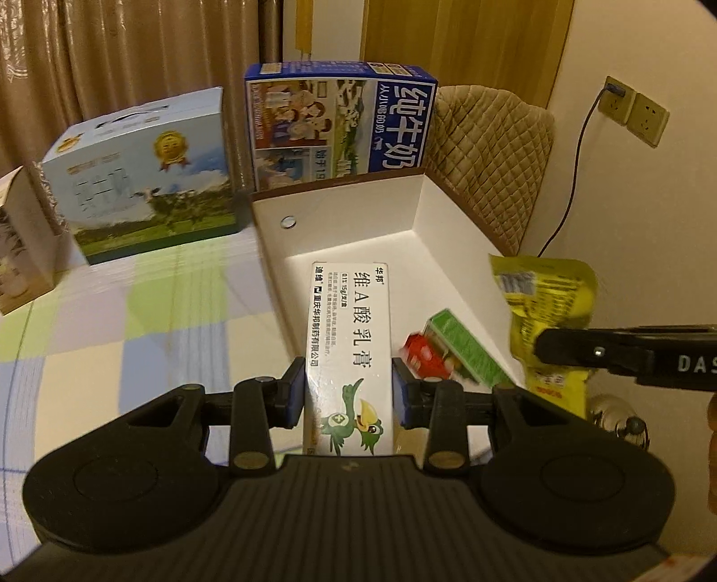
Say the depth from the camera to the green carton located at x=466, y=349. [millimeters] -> 319
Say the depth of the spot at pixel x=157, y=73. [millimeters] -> 949
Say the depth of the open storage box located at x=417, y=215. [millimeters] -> 494
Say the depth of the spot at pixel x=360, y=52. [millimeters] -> 465
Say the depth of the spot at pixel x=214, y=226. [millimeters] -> 470
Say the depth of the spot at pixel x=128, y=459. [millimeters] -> 52
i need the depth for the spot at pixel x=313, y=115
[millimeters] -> 438
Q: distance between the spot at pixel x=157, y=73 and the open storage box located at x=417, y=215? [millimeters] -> 1208
